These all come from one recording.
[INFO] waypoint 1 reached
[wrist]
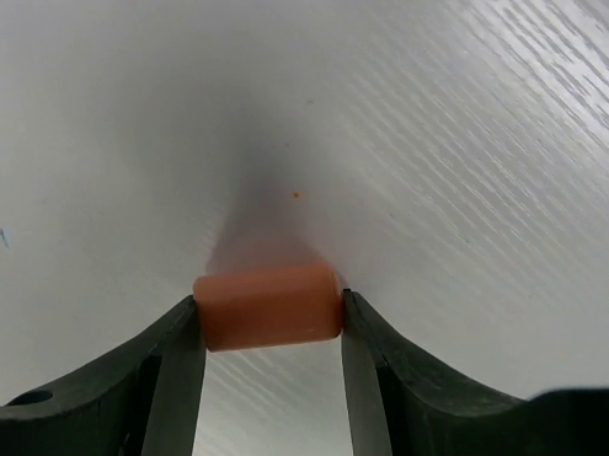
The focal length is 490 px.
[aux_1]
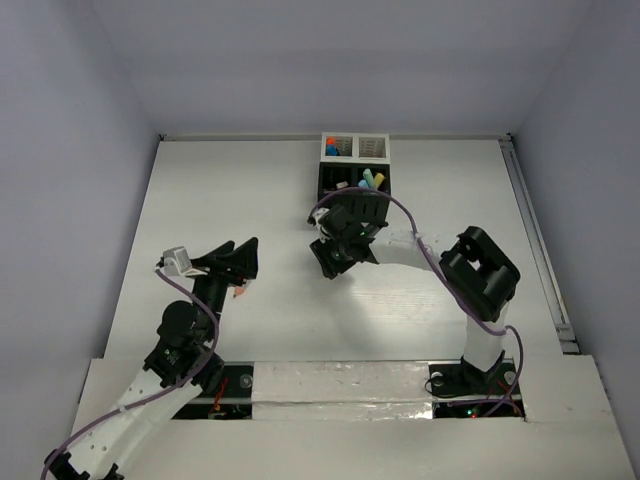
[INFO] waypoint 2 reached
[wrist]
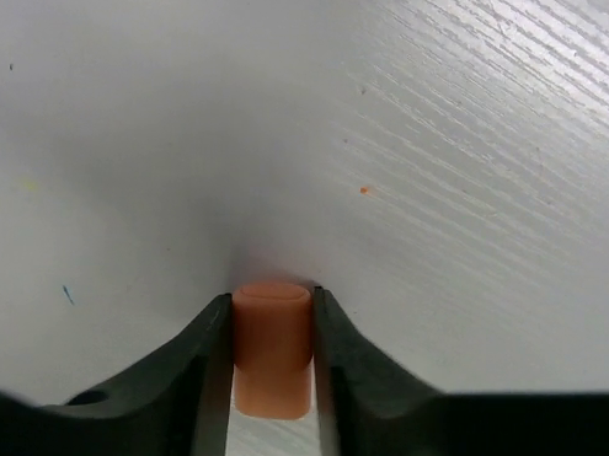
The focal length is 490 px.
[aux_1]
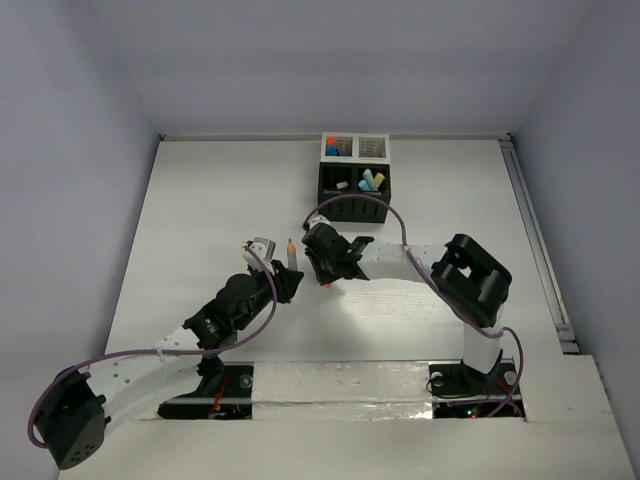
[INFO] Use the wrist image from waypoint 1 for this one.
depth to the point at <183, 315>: 12 cm
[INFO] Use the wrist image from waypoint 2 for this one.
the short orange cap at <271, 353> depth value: 13 cm
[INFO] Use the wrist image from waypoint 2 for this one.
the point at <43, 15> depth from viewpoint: 13 cm
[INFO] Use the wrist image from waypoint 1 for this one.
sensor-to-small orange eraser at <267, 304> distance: 14 cm
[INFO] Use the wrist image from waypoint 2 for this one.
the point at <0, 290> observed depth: 16 cm
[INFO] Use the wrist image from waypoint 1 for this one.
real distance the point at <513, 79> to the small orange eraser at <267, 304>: 9 cm
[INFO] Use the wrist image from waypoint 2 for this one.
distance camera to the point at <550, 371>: 16 cm
